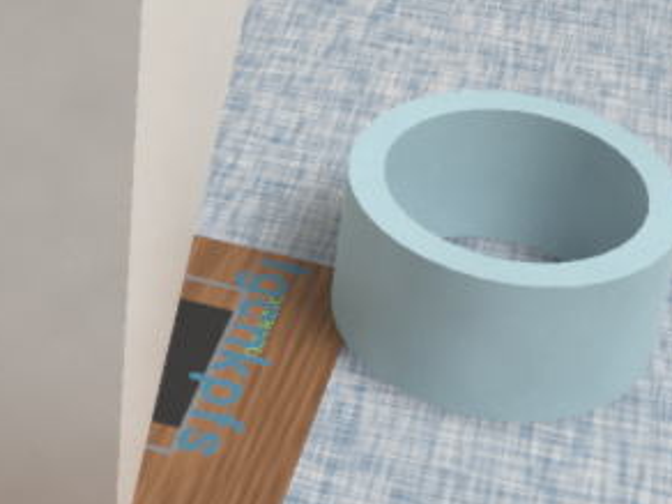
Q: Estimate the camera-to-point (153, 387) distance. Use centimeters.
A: 52.4 centimeters
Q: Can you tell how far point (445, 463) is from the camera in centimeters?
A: 53.2 centimeters
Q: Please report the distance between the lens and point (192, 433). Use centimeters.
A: 52.9 centimeters
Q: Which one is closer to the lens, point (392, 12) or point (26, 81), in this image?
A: Point (26, 81)
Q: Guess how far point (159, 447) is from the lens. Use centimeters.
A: 52.3 centimeters
